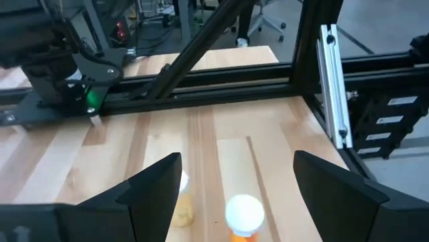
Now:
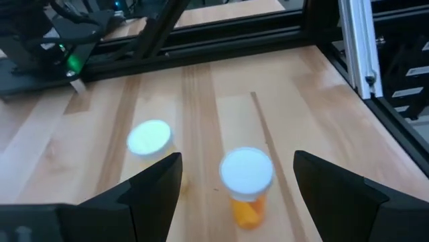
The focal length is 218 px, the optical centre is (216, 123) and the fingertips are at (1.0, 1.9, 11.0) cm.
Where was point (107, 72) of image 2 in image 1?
[121, 108]
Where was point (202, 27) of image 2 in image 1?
[206, 73]
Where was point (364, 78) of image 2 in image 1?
[338, 131]
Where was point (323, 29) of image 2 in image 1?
[307, 83]
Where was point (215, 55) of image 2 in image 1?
[216, 99]
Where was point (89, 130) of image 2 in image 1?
[106, 162]
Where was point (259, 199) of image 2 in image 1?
[254, 235]
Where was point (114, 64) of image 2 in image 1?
[129, 103]
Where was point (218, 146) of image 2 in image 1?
[217, 183]
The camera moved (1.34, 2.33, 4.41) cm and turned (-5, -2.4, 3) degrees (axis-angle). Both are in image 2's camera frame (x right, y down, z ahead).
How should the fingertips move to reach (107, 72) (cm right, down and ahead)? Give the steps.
In image 1: (121, 108)
Lens distortion: small
With the camera's turn undone = (121, 108) rotated by (5, 2.4, -3) degrees = (130, 94)
Shift in x = 130 - 107 = 23 px
Pixels from centre = 130 - 216 = -86 px
Depth = (focal length * move right - pixels from centre * move ahead) / shift = (218 * 1.34 - (-86) * 4.41) / 23 = (292.12 - (-379.26)) / 23 = 671.38 / 23 = 29.2 cm
Right of the camera = (x - centre x) * depth / focal length = (107 - 216) * 29.2 / 218 = -14.6 cm
Down from the camera = (y - centre y) * depth / focal length = (72 - 123) * 29.2 / 218 = -6.8 cm
Offset = (right, down, depth) - fingertips = (-14.6, -6.8, 29.2) - (1.0, 1.9, 11.0) = (-15.6, -8.7, 18.2) cm
Would closing now pinch that exact spot? no
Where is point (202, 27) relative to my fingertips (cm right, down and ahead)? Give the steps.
In image 1: (206, 73)
Lens distortion: small
With the camera's turn undone = (206, 73) rotated by (5, 2.4, -3) degrees = (212, 53)
Shift in y = 53 - 27 = 26 px
Pixels from centre = 53 - 123 = -70 px
Depth = (focal length * move down - pixels from centre * move ahead) / shift = (218 * 2.33 - (-70) * 4.41) / 26 = (507.94 - (-308.7)) / 26 = 816.64 / 26 = 31.4 cm
Right of the camera = (x - centre x) * depth / focal length = (202 - 216) * 31.4 / 218 = -2.0 cm
Down from the camera = (y - centre y) * depth / focal length = (27 - 123) * 31.4 / 218 = -13.8 cm
Offset = (right, down, depth) - fingertips = (-2.0, -13.8, 31.4) - (1.0, 1.9, 11.0) = (-3.0, -15.7, 20.4) cm
Would closing now pinch that exact spot? no
